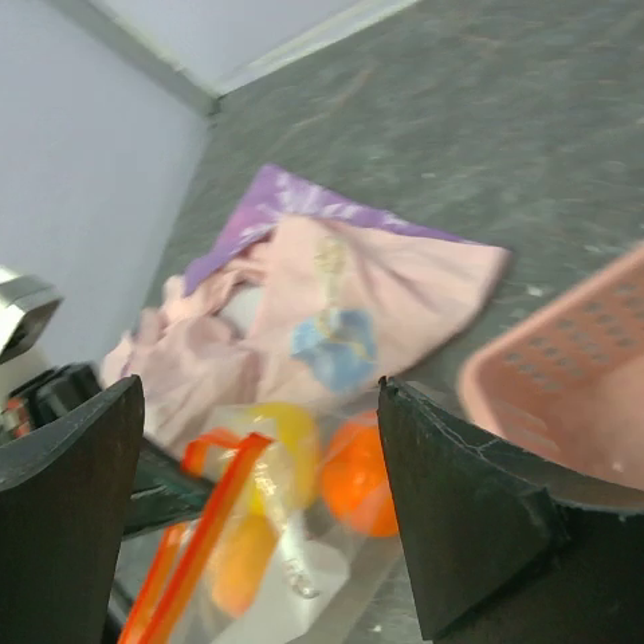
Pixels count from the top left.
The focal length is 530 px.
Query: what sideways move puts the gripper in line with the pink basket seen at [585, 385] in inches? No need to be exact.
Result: 7 in to the right
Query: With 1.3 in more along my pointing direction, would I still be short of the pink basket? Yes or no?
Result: Yes
